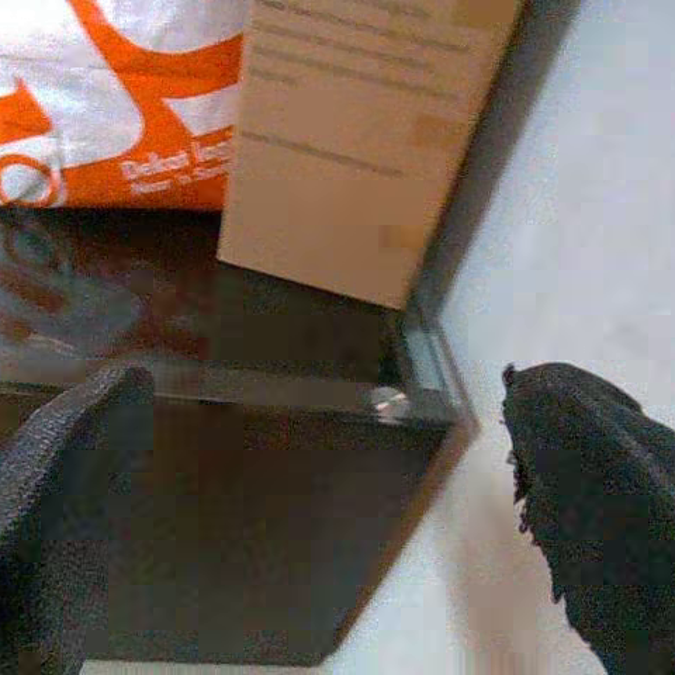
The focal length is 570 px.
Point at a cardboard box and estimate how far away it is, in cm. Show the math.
Pixel: (364, 92)
Endpoints: (243, 95), (462, 155)
Apparent size = sqrt((462 - 243)^2 + (155 - 95)^2) = 227 px
Physical size ≈ 16.8 cm
Distance = focal length * physical size / apparent size = 570 * 16.8 / 227 = 42.2 cm
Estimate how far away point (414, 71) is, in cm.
38.5
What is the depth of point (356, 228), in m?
0.464
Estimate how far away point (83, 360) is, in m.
0.407
